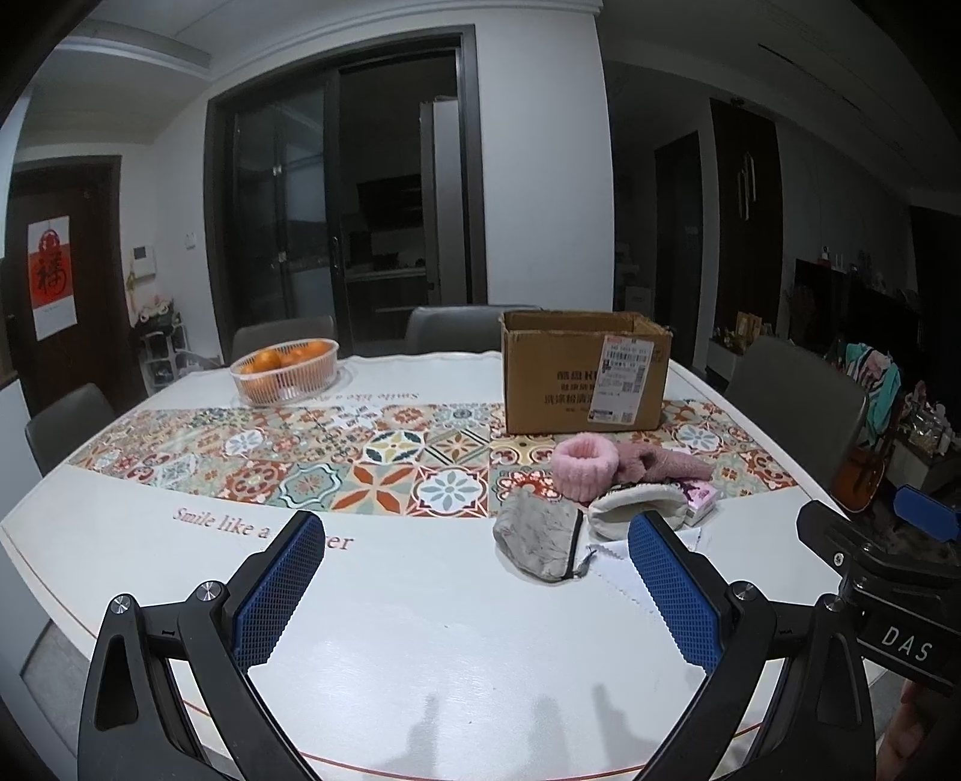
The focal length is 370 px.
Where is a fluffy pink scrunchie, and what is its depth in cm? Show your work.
Pixel: (585, 459)
Edges: (551, 455), (612, 476)
Size in pixels = sqrt((612 - 551)**2 + (476 - 455)**2) = 65 px
Real size ~ 6.8 cm
Depth = focal length * real size / size in pixels = 370 * 6.8 / 65 = 38.7 cm
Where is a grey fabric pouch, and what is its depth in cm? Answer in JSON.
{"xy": [535, 532], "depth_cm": 32.0}
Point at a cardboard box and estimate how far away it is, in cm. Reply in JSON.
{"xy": [555, 367], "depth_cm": 47.2}
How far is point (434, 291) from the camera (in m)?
1.863
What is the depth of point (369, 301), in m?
3.514
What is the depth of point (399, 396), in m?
0.671
